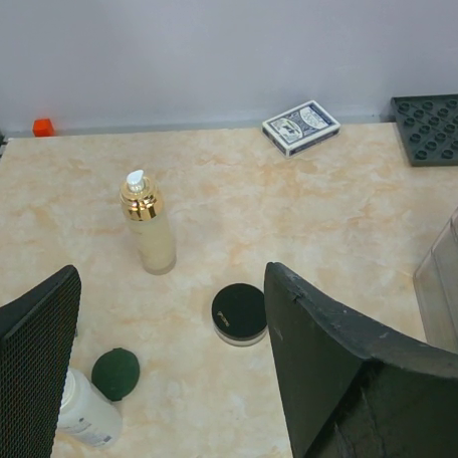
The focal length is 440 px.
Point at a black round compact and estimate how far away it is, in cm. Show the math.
Pixel: (239, 312)
Edges: (239, 283), (239, 346)
Size in the image = 346 - 283 = 63 px
Actual size: about 6.5 cm
Distance = focal length * actual size / size in the image = 440 * 6.5 / 63 = 45.4 cm
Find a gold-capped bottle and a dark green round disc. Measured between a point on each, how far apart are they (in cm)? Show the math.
Gold-capped bottle: pixel (147, 227), depth: about 44.6 cm
Dark green round disc: pixel (116, 373), depth: about 45.4 cm
Gap across the image: about 15.6 cm
Depth gap = 45.4 - 44.6 = 0.8 cm
Straight-line distance = sqrt(gap across the image^2 + depth gap^2) = sqrt(15.6^2 + 0.8^2) = 15.6 cm
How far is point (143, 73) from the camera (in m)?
0.634
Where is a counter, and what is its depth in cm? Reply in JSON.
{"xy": [341, 207], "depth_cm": 54.8}
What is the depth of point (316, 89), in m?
0.634
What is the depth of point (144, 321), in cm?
49.1
